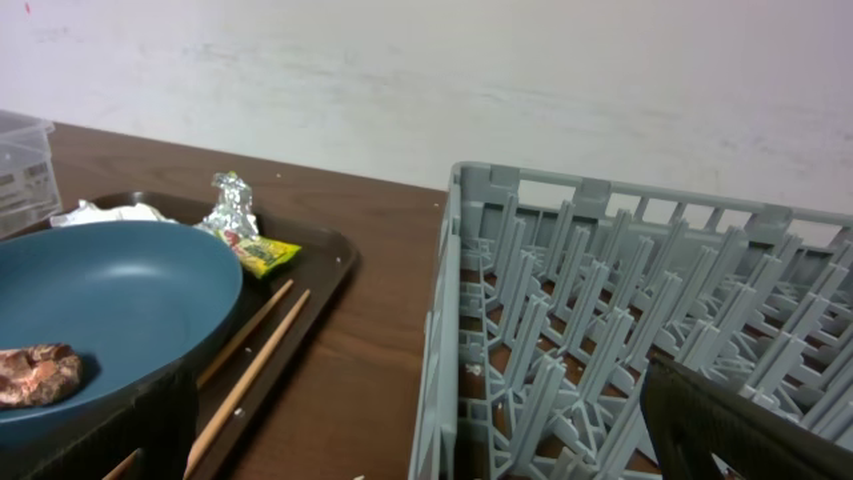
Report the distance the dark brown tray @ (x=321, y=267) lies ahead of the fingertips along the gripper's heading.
0.303 m.

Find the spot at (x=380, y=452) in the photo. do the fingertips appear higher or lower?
Higher.

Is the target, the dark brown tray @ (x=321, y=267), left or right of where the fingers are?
Left.

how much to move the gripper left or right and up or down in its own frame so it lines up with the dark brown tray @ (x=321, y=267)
Left: 0.101 m, then down: 0.132 m.

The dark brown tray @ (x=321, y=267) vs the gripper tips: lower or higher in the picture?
Higher.

